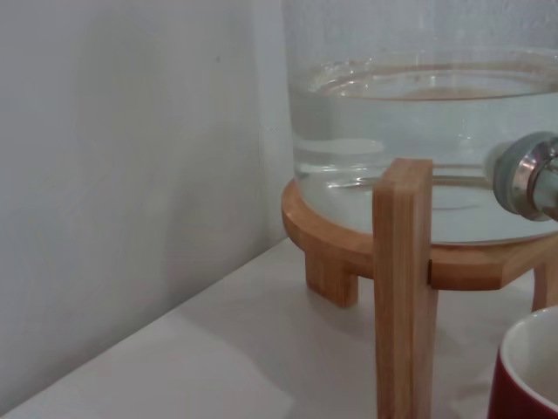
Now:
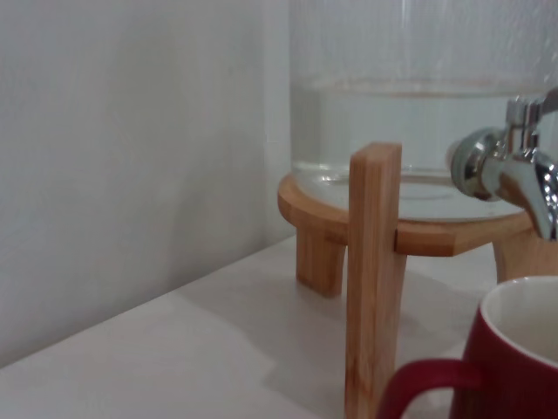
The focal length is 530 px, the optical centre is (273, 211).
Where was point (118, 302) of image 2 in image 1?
[111, 331]
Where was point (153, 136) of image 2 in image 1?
[132, 145]
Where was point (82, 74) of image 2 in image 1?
[40, 85]
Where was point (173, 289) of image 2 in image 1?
[172, 306]
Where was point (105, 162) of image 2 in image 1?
[79, 182]
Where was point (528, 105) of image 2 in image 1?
out of view
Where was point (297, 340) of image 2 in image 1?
[314, 365]
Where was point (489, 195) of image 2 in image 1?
[538, 215]
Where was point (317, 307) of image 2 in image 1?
[332, 321]
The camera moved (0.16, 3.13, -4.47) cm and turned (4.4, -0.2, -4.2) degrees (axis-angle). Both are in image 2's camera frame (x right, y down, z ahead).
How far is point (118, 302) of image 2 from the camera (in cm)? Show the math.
Same point in image 1: (111, 331)
Lens distortion: small
With the camera's turn undone = (111, 331) rotated by (-4.4, 0.2, 4.2) degrees = (100, 362)
Disparity in y = 362 − 302 = 60 px
Pixels from centre = 362 − 211 = 151 px
Depth = (focal length × move down − pixels from centre × move ahead) / disparity = (530 × 3.13 − 151 × (-4.47)) / 60 = (1658.9 − (-674.97)) / 60 = 2333.87 / 60 = 38.9 cm
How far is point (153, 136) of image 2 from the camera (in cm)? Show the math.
Same point in image 1: (132, 145)
Lens distortion: small
With the camera's turn undone = (132, 145) rotated by (-4.4, 0.2, 4.2) degrees = (139, 176)
Disparity in y = 176 − 136 = 40 px
Pixels from centre = 176 − 211 = -35 px
Depth = (focal length × move down − pixels from centre × move ahead) / disparity = (530 × 3.13 − (-35) × (-4.47)) / 40 = (1658.9 − 156.45) / 40 = 1502.45 / 40 = 37.6 cm
